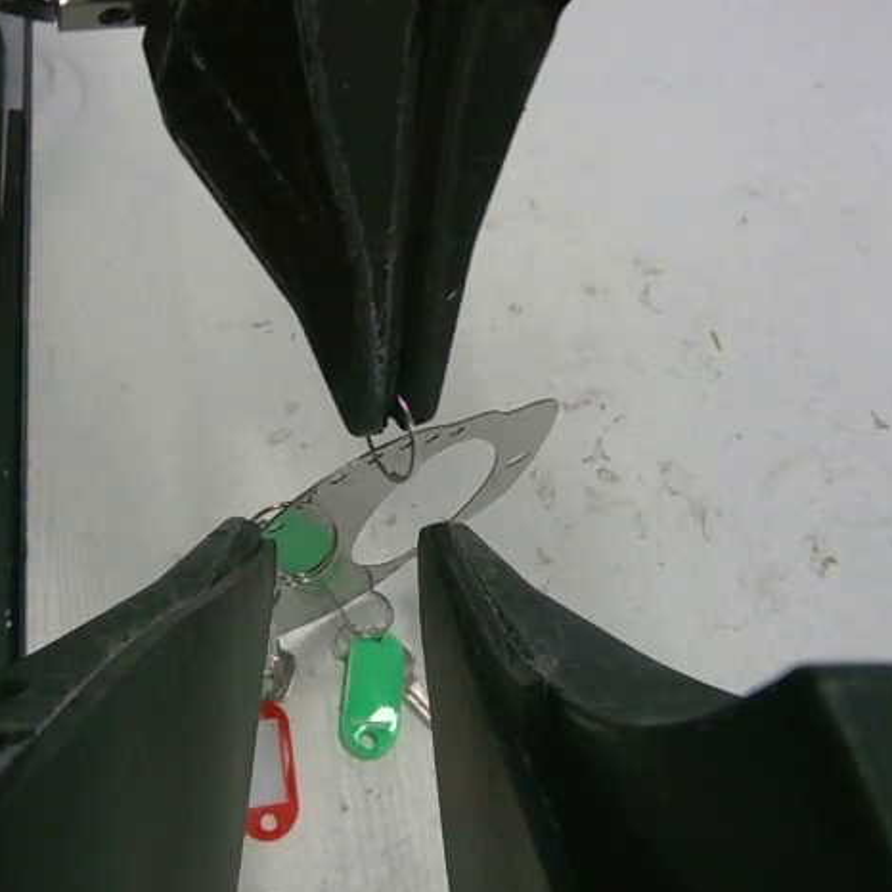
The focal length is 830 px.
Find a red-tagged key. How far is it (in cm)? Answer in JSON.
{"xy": [272, 785], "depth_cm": 30.5}
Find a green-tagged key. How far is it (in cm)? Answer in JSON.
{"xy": [372, 691], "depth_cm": 30.4}
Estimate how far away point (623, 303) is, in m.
0.444
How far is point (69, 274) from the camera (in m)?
0.404
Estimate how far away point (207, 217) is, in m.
0.434
